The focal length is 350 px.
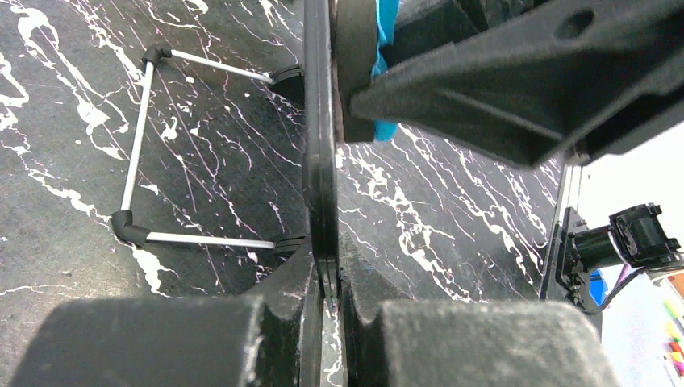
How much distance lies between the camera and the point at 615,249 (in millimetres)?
516

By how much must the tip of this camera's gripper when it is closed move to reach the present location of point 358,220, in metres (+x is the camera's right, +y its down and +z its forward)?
(0.023, 0.003, 0.179)

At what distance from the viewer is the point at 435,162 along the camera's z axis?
0.44 metres

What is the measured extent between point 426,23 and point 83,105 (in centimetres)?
22.2

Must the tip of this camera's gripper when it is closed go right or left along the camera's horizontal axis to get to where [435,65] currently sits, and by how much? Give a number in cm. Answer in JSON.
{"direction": "right", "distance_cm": 3.5}

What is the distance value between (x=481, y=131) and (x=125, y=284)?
20.7 cm

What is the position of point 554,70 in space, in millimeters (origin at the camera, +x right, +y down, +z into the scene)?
(68, -40, 108)

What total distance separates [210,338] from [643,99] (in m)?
0.14

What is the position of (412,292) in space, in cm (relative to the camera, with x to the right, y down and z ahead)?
(7.3, 9.1, 33.3)

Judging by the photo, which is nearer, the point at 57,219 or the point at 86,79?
the point at 57,219

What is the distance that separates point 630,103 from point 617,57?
2.4 centimetres

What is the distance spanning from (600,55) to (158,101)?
265 mm

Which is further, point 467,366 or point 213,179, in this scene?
point 213,179

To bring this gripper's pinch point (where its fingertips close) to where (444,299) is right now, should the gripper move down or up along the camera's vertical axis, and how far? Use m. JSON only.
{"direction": "down", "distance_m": 0.086}

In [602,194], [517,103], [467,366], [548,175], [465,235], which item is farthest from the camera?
[602,194]

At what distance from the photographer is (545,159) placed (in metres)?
0.13

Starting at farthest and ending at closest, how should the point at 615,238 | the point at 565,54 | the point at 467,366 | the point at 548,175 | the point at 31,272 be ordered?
the point at 548,175 > the point at 615,238 > the point at 31,272 > the point at 565,54 > the point at 467,366

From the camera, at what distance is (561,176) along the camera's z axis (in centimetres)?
68.5

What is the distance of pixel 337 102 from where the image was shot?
13.8 centimetres

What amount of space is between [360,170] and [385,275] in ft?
0.35

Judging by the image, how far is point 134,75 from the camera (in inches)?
10.07

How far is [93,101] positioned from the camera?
231 mm

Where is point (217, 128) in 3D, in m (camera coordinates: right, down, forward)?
(-0.095, -0.055, 0.279)

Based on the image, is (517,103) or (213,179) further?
(213,179)

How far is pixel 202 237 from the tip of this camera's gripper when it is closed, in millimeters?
126

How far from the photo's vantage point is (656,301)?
71.7 cm

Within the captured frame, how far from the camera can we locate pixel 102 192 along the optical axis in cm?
21.4
